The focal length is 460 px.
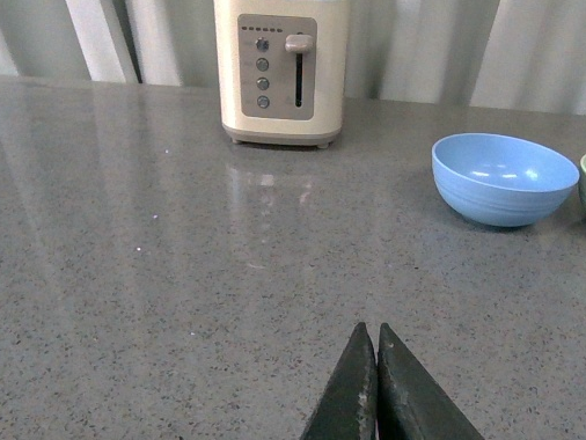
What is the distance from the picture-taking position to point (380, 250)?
0.39 meters

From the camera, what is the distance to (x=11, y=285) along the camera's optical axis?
348 mm

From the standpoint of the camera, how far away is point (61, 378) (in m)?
0.27

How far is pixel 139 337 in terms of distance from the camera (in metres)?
0.30

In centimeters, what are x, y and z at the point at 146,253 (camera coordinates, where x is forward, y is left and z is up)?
(38.6, 11.9, -2.7)

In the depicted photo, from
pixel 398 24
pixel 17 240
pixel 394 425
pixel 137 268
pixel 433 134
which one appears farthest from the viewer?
pixel 398 24

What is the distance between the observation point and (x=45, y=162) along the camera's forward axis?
1.787ft

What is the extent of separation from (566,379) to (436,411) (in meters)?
0.25

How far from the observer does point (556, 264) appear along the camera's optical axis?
1.218ft

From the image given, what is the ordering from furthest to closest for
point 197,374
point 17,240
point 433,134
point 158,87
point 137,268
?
point 158,87, point 433,134, point 17,240, point 137,268, point 197,374

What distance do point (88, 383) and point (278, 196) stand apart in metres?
0.26

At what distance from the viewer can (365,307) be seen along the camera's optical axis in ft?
1.06

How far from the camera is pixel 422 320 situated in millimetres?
313

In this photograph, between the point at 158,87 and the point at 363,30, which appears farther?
the point at 158,87

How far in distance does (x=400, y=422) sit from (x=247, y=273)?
293 mm

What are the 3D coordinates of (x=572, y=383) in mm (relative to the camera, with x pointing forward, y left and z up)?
(263, -169, -99)

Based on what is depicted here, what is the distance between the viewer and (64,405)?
256 millimetres

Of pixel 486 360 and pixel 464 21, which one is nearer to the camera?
pixel 486 360

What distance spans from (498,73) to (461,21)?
0.10 m

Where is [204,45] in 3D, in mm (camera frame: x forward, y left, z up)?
(800, 147, 292)

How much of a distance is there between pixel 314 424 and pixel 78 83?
901 mm

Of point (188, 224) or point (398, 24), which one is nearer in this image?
point (188, 224)

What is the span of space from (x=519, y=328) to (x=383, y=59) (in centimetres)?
55.5
